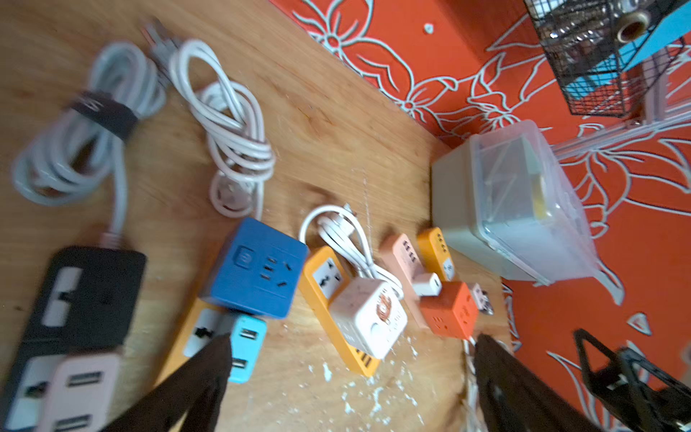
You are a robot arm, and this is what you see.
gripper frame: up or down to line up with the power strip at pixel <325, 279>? down
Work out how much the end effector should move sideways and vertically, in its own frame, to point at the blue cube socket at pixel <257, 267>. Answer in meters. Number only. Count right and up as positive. -0.069, -0.032
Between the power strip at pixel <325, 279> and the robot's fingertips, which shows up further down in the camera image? The robot's fingertips
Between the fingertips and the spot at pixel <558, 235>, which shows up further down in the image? The fingertips
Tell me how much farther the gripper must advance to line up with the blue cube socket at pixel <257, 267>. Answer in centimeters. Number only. 8.3
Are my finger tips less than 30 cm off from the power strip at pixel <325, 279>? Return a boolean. True
